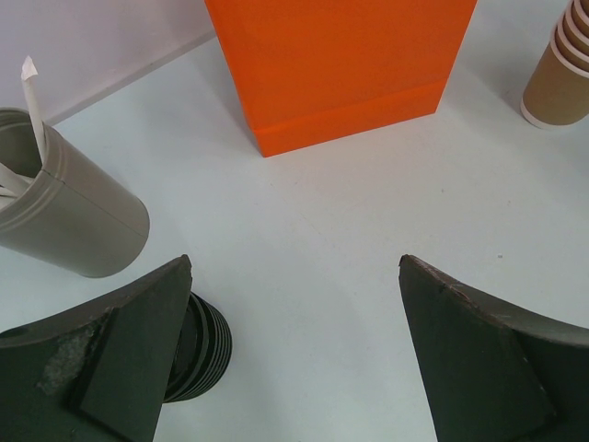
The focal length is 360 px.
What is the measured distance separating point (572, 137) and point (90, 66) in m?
0.591

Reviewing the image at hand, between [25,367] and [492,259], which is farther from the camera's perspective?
[492,259]

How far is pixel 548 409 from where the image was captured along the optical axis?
63 mm

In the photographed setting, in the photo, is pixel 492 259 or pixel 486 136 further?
pixel 486 136

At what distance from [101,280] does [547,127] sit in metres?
0.517

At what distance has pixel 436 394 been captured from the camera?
0.364ft

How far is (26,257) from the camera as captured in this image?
40.5cm

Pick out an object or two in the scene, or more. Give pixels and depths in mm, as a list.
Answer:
- bag (340, 64): 312 mm
- grey canister (74, 221): 299 mm

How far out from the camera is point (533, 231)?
356 millimetres

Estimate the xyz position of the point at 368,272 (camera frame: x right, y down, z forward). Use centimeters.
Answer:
(7.1, 4.8, 35.8)

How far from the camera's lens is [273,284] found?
1.194 ft

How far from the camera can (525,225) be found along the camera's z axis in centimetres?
35.9

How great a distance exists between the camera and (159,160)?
0.435m

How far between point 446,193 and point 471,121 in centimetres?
10.0

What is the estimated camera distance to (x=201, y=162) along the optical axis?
16.83 inches

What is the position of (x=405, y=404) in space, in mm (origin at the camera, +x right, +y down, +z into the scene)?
(94, 158, 313)

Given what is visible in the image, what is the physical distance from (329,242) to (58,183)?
9.59 inches

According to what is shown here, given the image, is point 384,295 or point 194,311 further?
point 384,295
